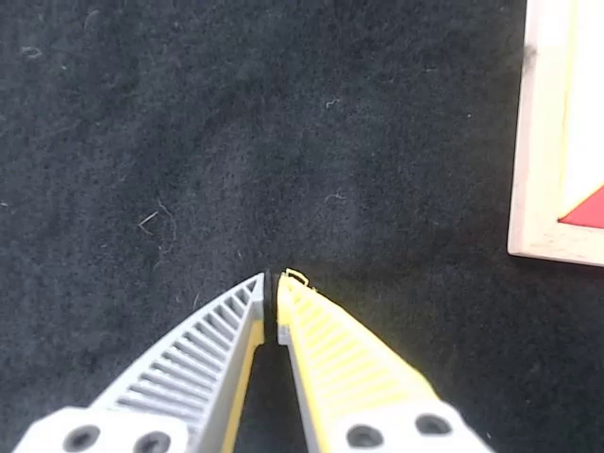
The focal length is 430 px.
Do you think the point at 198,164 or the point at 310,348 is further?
the point at 198,164

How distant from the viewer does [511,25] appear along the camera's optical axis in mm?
129

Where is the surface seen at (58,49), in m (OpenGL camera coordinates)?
(-0.072, 0.053, -0.133)

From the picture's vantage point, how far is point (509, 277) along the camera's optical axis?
0.413 feet

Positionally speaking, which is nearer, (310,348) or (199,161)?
(310,348)

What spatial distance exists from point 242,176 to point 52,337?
7.4cm

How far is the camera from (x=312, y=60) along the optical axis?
0.430 ft

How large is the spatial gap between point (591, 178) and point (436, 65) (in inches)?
2.20

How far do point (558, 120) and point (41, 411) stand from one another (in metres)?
0.176

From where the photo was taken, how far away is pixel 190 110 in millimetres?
131

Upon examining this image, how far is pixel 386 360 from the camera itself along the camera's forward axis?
3.47 inches

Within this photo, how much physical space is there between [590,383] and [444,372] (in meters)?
0.042

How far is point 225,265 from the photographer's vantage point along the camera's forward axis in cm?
12.7

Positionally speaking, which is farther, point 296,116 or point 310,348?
point 296,116

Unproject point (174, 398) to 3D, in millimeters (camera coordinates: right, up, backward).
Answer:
(-22, -33, -81)

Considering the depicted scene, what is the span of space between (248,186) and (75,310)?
2.49 inches

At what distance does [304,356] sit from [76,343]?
7.5 centimetres

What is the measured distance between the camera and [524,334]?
12.5 cm

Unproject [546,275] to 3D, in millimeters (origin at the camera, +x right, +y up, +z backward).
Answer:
(74, -16, -126)

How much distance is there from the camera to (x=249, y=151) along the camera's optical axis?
0.425 feet

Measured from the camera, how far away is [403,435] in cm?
6.9
